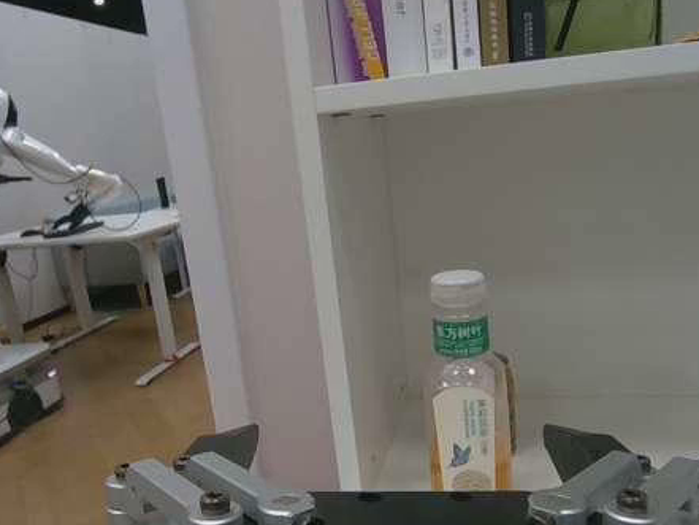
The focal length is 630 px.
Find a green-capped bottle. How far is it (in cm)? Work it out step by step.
Location: (465, 387)
Edges: (426, 384), (505, 377)
Apparent span = sqrt((505 - 426)**2 + (384 - 377)**2) = 79 px
True span ~ 5.9 cm
Depth = focal length * true span / apparent span = 630 * 5.9 / 79 = 47.1 cm
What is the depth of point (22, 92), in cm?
406.6
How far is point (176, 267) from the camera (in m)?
4.467
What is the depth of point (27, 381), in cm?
260.0
